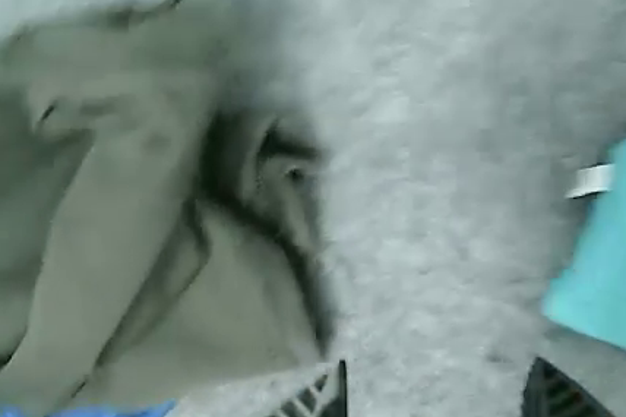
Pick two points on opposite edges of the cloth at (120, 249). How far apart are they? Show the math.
Actual size ≈ 13.7 cm
Opposite edges: (90, 15), (141, 409)
Size in the image = √((141 − 90)² + (409 − 15)²) = 397 px
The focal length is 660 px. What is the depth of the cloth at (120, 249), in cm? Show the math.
Distance = focal length × actual size ÷ size in the image = 660 × 13.7 ÷ 397 = 22.8 cm
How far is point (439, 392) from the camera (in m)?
0.254
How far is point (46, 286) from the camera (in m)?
0.207
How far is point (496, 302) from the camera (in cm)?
24.6
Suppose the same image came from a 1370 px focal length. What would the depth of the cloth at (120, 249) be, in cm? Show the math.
Distance = focal length × actual size ÷ size in the image = 1370 × 13.7 ÷ 397 = 47.3 cm
